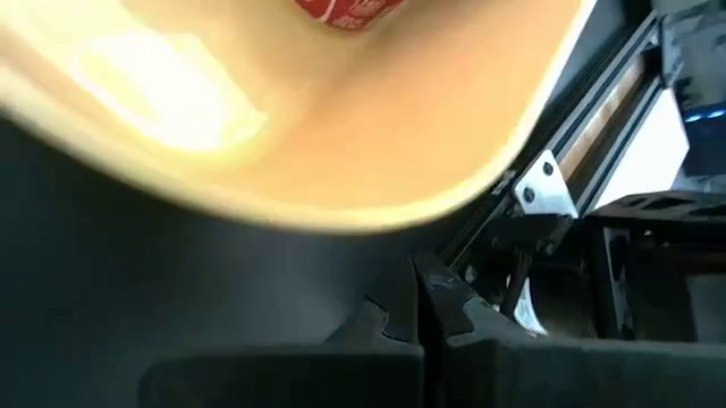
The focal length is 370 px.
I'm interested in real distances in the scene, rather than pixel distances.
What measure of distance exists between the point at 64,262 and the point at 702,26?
1.887 ft

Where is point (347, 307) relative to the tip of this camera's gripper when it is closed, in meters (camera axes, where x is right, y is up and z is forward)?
(-0.020, -0.031, 0.070)

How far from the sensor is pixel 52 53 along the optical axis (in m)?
0.123

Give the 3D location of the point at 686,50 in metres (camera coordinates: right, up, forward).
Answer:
(0.346, 0.168, 0.395)

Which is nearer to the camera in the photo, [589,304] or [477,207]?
[589,304]

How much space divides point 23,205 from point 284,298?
97 mm

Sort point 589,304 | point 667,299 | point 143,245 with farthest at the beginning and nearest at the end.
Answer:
point 589,304
point 143,245
point 667,299

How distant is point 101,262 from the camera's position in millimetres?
129

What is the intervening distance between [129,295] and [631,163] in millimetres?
420

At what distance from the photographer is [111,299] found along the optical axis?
0.427 feet

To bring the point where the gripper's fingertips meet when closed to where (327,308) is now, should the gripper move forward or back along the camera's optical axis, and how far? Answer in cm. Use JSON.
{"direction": "forward", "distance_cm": 6.5}

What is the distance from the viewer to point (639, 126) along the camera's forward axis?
1.123 ft

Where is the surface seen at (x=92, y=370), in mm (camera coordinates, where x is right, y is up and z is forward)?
(-95, -57, 126)

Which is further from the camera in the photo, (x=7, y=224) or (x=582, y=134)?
(x=582, y=134)

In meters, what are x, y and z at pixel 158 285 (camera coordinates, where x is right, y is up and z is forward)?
(-0.079, -0.030, 0.138)

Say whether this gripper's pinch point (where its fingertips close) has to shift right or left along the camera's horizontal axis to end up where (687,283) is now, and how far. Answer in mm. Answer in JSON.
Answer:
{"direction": "right", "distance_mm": 81}

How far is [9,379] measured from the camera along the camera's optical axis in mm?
115

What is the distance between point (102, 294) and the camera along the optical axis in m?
0.129

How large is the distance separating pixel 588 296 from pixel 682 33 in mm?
398

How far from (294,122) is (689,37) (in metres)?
0.464

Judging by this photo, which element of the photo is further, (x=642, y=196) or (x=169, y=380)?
(x=642, y=196)

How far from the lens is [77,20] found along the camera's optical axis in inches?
4.98

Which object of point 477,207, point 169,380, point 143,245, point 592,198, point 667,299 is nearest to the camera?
point 169,380

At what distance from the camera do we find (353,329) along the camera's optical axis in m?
0.064

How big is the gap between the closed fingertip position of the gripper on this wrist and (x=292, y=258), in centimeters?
7.3

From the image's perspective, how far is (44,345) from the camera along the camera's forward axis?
0.393ft

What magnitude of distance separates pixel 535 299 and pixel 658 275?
2.58 inches
